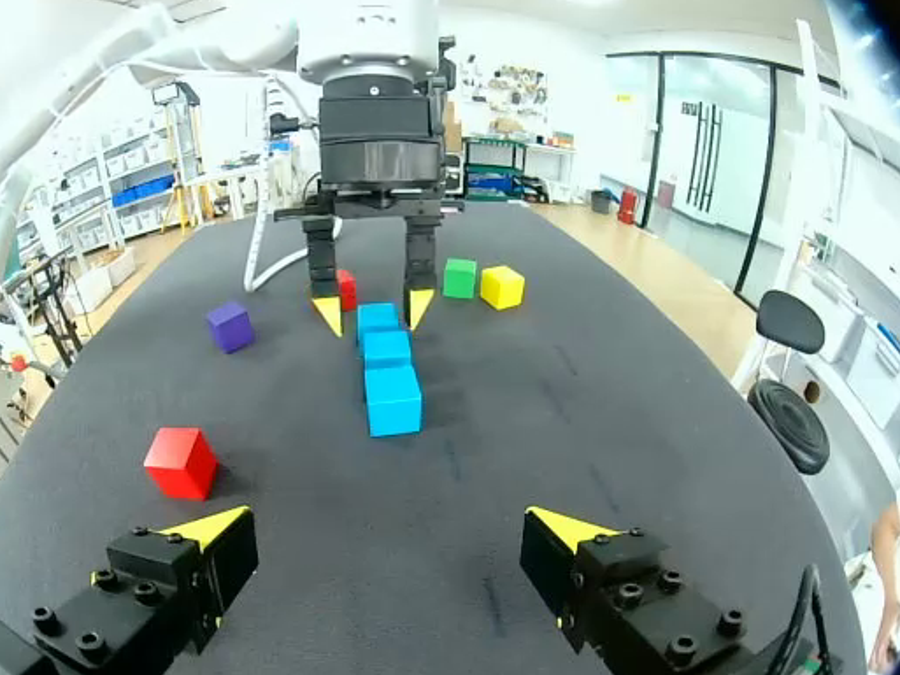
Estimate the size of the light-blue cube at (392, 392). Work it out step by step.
Physical span ≈ 4.1 cm
Endpoints: (390, 366), (397, 434)
Apparent span = √((397 - 390)² + (434 - 366)²) = 68 px
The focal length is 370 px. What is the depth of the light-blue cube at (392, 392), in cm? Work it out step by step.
Distance from the camera = focal length × physical span / apparent span = 370 × 4.1 / 68 = 22.3 cm
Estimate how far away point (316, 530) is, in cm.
17.5
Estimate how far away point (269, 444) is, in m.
0.218
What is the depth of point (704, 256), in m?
2.602
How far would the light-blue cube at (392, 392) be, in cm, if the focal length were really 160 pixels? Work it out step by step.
Distance from the camera = focal length × physical span / apparent span = 160 × 4.1 / 68 = 9.6 cm
